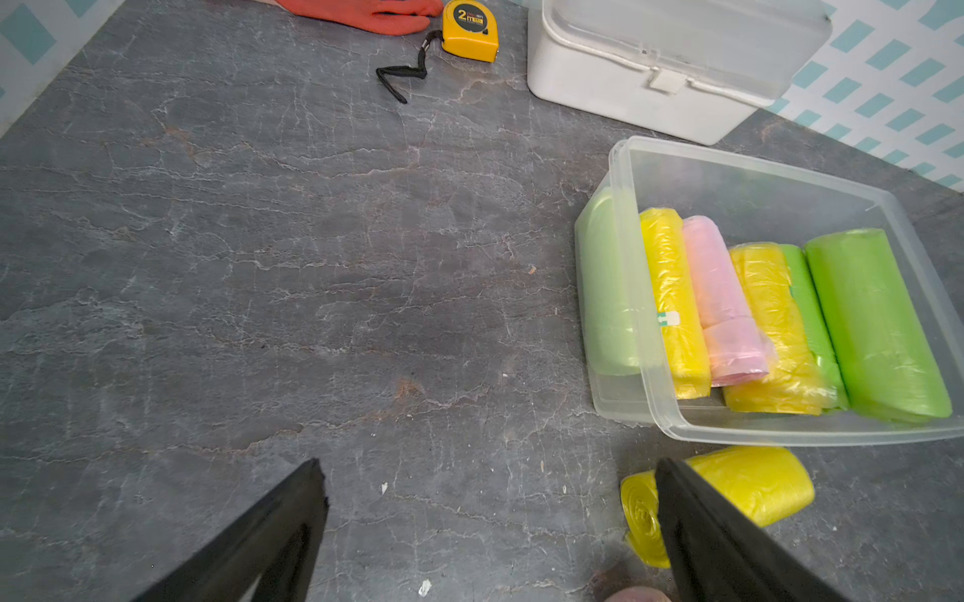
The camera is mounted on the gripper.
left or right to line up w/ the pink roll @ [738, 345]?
right
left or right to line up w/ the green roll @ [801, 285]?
right
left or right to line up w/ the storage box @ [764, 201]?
right
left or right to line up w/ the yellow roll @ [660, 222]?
right
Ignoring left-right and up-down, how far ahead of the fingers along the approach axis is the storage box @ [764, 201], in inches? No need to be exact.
10 inches
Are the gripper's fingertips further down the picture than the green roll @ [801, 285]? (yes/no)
yes
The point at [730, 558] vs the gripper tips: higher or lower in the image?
lower
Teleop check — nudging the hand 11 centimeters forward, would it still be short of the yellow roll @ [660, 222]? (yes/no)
yes
